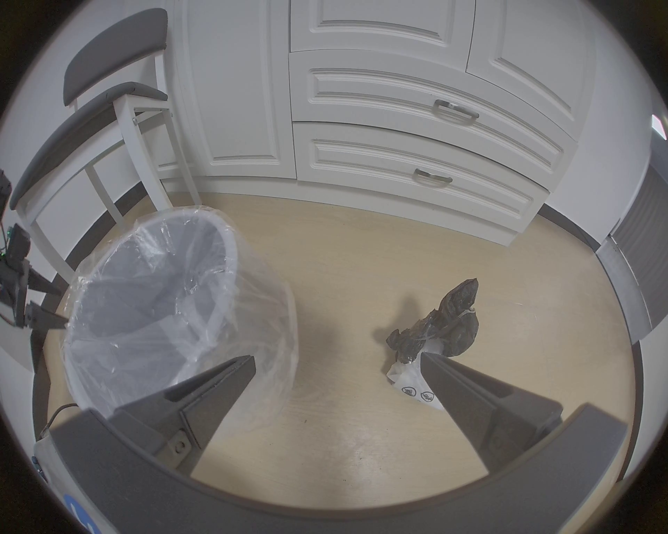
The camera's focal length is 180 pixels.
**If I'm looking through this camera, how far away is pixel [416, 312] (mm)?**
363 mm

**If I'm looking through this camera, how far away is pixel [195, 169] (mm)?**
559 mm

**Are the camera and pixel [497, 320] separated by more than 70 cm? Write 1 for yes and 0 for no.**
0

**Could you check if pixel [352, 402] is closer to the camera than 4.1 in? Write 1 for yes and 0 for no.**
0

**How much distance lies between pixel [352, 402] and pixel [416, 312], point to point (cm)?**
22.3 cm

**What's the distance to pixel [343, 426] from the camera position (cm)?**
23.0 cm

